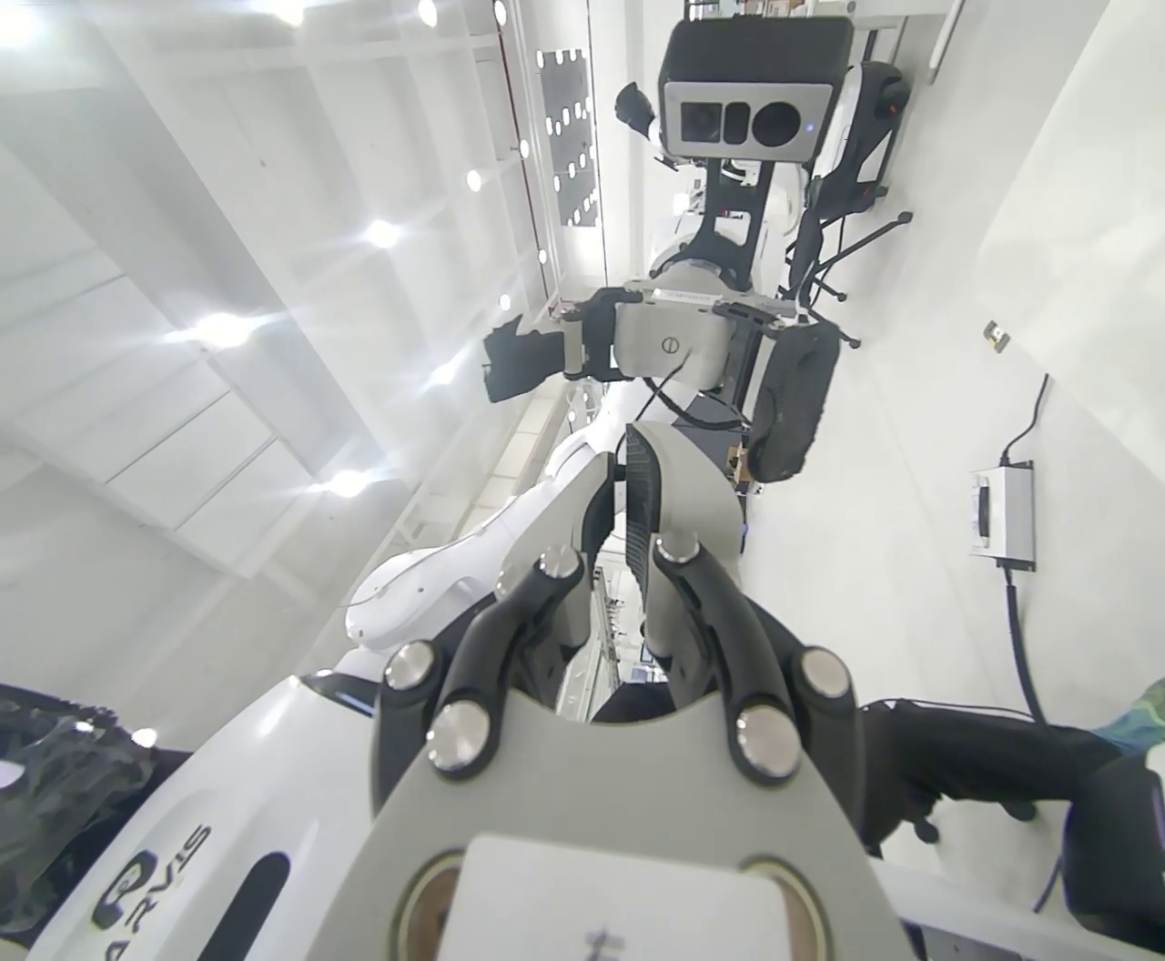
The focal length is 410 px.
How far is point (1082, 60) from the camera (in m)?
0.270
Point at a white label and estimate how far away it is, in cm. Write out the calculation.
Location: (528, 899)
Edge pixels: (455, 898), (782, 898)
Span in pixels = 782 - 455 = 327 px
Physical span ≈ 3.6 cm
Depth = focal length * physical span / span in pixels = 410 * 3.6 / 327 = 4.5 cm
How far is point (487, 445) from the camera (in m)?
5.521
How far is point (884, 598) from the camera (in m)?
1.697
